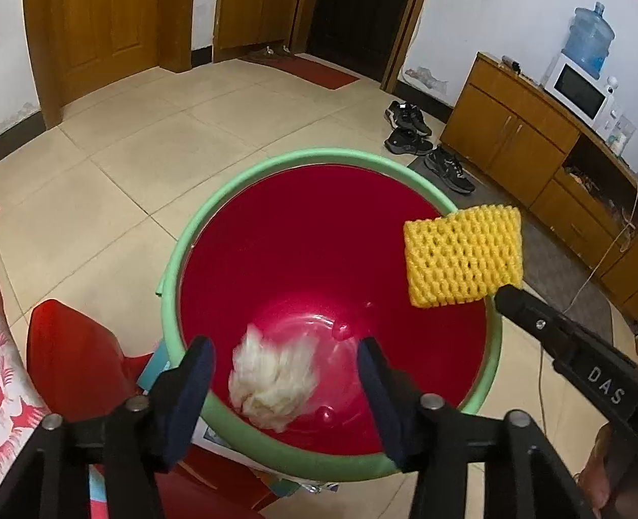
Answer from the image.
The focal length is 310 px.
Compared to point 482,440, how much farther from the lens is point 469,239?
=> 4.3 inches
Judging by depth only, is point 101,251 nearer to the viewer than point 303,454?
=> No
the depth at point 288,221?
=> 11.8 inches
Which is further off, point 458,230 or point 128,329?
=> Point 128,329
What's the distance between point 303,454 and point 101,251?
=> 34.3 inches
